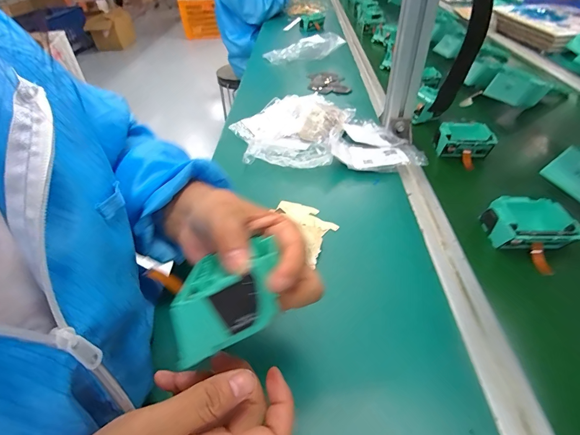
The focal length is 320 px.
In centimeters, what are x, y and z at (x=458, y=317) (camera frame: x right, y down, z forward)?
(16.4, 9.7, 31.6)

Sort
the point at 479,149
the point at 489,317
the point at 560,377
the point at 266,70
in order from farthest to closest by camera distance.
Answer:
1. the point at 266,70
2. the point at 479,149
3. the point at 560,377
4. the point at 489,317

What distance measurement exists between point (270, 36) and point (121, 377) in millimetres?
1418

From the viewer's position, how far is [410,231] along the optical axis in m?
0.40

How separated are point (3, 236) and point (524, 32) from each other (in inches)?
48.78

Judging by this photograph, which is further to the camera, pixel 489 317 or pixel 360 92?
pixel 360 92

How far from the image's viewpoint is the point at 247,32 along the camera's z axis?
1360 millimetres

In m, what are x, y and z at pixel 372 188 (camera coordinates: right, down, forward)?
(0.117, -0.041, 0.462)

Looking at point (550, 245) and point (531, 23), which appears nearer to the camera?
point (550, 245)

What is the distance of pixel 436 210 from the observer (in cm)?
43.1

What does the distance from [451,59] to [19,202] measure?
0.97 m

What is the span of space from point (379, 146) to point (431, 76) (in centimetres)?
29.6

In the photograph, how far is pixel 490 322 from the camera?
1.025 ft

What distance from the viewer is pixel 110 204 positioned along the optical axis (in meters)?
0.24

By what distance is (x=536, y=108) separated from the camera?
645 mm

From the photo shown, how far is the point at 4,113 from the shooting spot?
15.0cm

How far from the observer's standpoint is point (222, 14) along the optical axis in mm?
1331

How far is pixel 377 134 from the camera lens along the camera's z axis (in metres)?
0.56

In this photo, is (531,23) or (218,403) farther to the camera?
(531,23)

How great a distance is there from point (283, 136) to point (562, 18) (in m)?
0.97

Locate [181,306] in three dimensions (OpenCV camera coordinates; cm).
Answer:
(-6.2, 5.1, 18.6)

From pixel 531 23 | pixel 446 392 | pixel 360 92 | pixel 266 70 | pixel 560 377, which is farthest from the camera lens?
pixel 266 70

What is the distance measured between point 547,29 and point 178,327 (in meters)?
1.18
